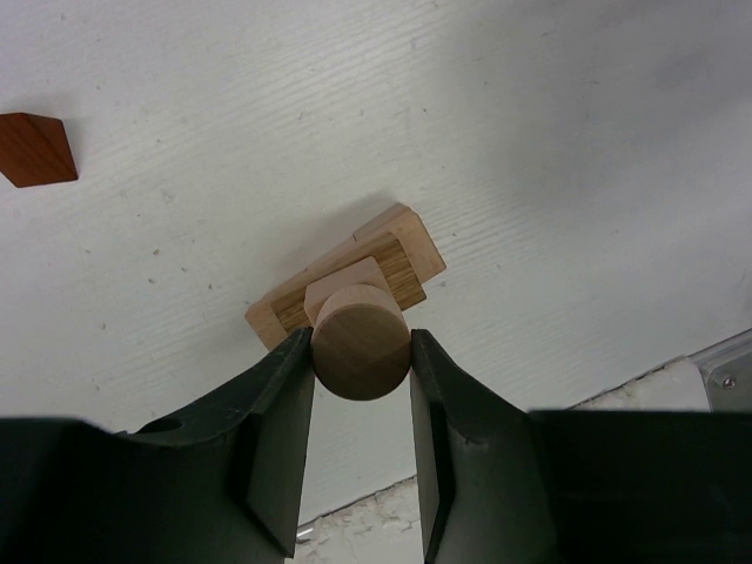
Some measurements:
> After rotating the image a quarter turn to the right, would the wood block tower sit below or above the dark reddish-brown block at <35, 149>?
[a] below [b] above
[a] below
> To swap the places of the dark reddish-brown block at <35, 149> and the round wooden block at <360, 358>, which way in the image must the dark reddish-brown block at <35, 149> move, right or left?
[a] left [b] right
[b] right
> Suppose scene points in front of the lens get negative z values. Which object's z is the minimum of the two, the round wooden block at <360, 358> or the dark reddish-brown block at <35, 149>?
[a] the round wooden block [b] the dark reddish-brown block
[b] the dark reddish-brown block
